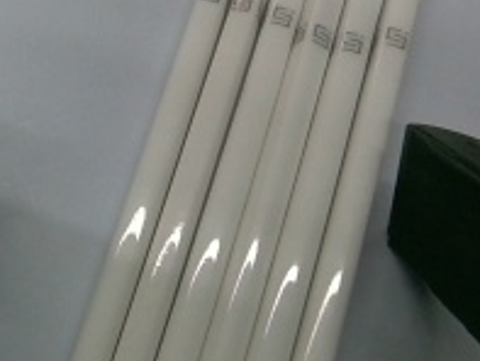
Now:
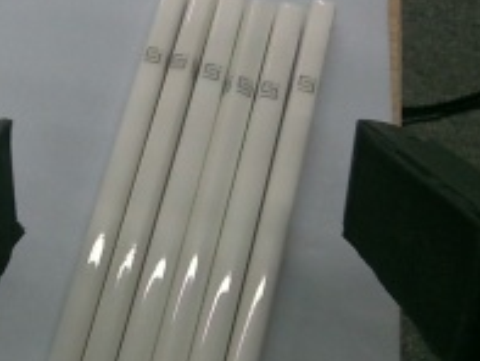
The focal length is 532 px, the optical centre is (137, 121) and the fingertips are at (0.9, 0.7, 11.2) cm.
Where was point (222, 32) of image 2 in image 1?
out of view
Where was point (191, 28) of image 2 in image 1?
out of view
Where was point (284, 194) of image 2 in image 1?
[367, 166]
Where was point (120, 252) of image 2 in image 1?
[165, 226]
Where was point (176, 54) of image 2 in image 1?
out of view
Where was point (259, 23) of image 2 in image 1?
out of view
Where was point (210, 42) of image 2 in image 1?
out of view
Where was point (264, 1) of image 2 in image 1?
out of view
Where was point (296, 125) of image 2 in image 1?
[382, 85]
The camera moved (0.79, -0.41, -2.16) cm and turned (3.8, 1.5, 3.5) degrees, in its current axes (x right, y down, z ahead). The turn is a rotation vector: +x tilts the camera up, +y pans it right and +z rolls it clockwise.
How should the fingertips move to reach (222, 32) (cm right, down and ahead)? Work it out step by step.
Same point in image 1: out of view, so can't triangulate
Depth ≈ 14.8 cm
Right of the camera = (x − centre x) × depth ÷ focal length = (222 − 137) × 14.8 ÷ 532 = 2.4 cm
Down from the camera = (y − centre y) × depth ÷ focal length = (32 − 121) × 14.8 ÷ 532 = -2.5 cm
Offset = (right, down, depth) − fingertips = (2.4, -2.5, 14.8) − (0.9, 0.7, 11.2) = (1.5, -3.2, 3.6) cm
Between the fingers? no
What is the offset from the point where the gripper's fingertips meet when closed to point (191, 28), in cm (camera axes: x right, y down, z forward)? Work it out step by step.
Same point in image 1: out of view, so can't triangulate
Depth ≈ 14.9 cm
Right of the camera = (x − centre x) × depth ÷ focal length = (191 − 137) × 14.9 ÷ 532 = 1.5 cm
Down from the camera = (y − centre y) × depth ÷ focal length = (28 − 121) × 14.9 ÷ 532 = -2.6 cm
Offset = (right, down, depth) − fingertips = (1.5, -2.6, 14.9) − (0.9, 0.7, 11.2) = (0.6, -3.3, 3.7) cm
Between the fingers? no
